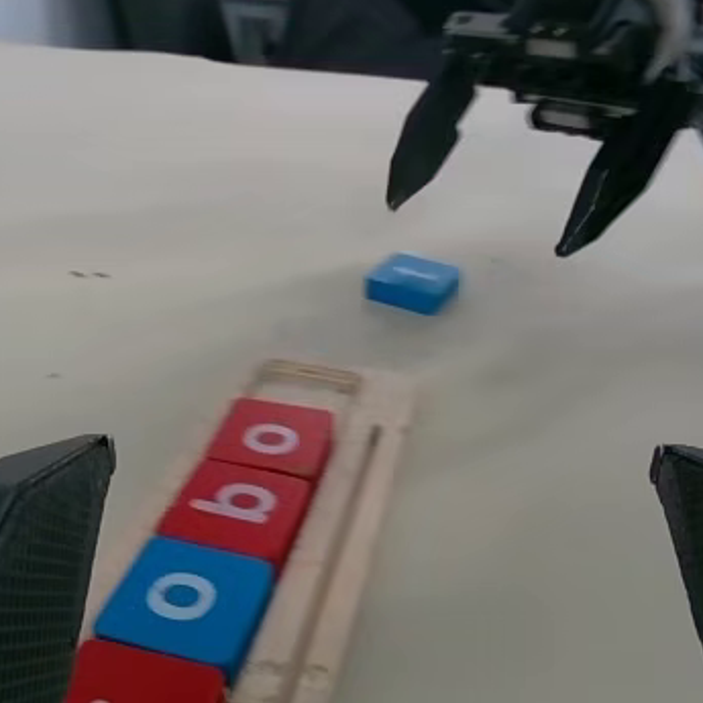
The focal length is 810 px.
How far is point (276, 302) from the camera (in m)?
0.326
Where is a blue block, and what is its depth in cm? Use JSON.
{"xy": [190, 602], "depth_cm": 17.1}
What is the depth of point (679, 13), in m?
0.273
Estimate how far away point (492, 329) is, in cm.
31.8
